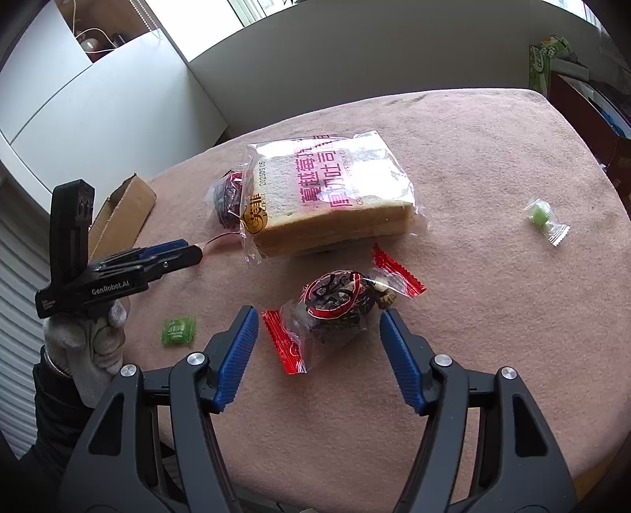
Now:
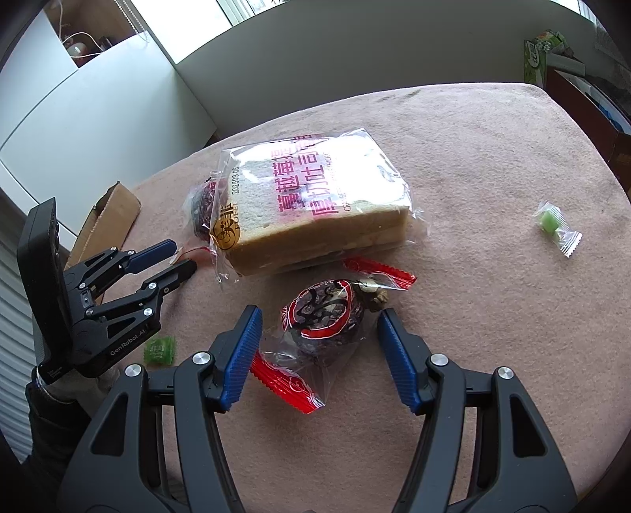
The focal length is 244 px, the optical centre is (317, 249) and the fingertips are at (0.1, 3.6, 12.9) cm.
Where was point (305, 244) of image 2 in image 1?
[322, 231]
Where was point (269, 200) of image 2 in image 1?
[292, 192]
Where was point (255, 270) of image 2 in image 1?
[277, 253]
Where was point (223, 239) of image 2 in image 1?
[252, 224]
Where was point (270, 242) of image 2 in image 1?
[293, 229]
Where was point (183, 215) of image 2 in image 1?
[204, 206]
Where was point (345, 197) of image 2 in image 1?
[358, 193]
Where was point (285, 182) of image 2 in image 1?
[307, 177]
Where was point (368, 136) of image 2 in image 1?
[379, 137]
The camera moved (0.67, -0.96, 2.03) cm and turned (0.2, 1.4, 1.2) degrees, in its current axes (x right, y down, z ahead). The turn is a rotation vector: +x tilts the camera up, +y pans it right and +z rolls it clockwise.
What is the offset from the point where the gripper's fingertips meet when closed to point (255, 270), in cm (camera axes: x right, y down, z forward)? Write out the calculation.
Same point in image 1: (277, 253)
Lens distortion: too large to triangulate
Estimated depth ≈ 12.7 cm
Right of the camera = (x - centre x) · depth / focal length = (255 - 317) · 12.7 / 244 = -3.2 cm
Down from the camera = (y - centre y) · depth / focal length = (270 - 249) · 12.7 / 244 = 1.1 cm
From the fingertips = (right, down, depth) - fingertips = (-3.2, 1.1, 12.7) - (0.1, 3.6, 12.9) = (-3.3, -2.5, -0.2) cm
Between the fingers? no
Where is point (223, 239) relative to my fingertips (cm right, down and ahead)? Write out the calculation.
Same point in image 1: (252, 224)
Lens distortion: too large to triangulate
Estimated depth ≈ 11.7 cm
Right of the camera ≈ -4.7 cm
Down from the camera ≈ -0.5 cm
From the fingertips = (right, down, depth) - fingertips = (-4.7, -0.5, 11.7) - (0.1, 3.6, 12.9) = (-4.8, -4.1, -1.2) cm
Between the fingers? no
